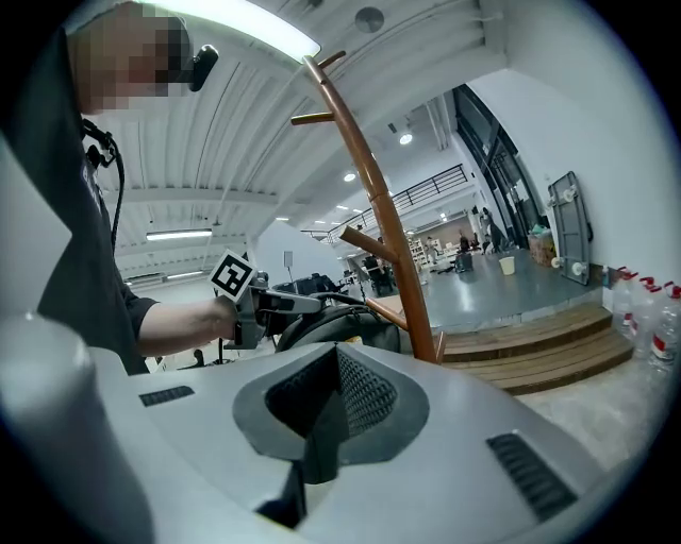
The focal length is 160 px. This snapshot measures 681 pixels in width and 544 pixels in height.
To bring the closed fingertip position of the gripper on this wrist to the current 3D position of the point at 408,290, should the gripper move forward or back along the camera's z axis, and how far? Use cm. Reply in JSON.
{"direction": "forward", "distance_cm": 10.7}

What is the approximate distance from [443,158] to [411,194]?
177.5 cm

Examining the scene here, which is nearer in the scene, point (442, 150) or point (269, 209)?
point (269, 209)

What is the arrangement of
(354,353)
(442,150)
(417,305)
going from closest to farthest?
(354,353) → (417,305) → (442,150)

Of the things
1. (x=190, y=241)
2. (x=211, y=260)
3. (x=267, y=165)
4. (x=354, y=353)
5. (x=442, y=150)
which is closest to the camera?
(x=354, y=353)

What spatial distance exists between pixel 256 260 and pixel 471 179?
6.748 m

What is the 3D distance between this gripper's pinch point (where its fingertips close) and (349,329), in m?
0.164

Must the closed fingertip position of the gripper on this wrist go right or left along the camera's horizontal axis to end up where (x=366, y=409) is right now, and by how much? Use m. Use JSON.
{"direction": "right", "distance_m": 0.022}

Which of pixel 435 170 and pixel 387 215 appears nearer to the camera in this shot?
pixel 387 215

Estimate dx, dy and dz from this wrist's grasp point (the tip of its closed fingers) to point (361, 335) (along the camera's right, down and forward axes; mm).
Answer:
(43, 63, 156)

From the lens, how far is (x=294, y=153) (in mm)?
1868

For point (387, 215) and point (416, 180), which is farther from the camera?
point (416, 180)

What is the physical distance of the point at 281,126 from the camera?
137.3 cm

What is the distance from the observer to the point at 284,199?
2567mm

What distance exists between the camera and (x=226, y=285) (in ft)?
0.708

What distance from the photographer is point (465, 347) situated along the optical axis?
113.2 cm

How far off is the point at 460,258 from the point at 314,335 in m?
4.160

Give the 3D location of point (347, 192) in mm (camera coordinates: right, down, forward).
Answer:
(225, -2330, 4691)

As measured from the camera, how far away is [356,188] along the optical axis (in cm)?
467.8

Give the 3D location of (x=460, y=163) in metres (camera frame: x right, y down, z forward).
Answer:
(4.102, -3.594, 4.136)

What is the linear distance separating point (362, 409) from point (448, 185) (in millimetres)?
6666

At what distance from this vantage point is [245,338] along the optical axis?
228 mm

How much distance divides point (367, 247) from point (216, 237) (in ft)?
13.925

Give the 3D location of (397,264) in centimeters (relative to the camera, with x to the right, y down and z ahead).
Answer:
(7.9, -0.5, 21.5)

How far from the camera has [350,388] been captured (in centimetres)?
8.4

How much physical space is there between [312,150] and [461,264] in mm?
3816

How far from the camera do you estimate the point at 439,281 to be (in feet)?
10.895
